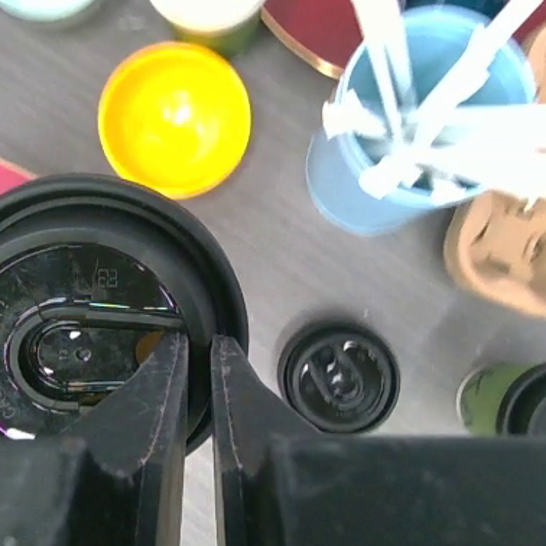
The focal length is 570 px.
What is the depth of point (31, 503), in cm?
3.7
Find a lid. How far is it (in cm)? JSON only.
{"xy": [337, 371], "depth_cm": 41.7}
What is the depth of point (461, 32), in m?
0.32
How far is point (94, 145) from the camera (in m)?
0.47
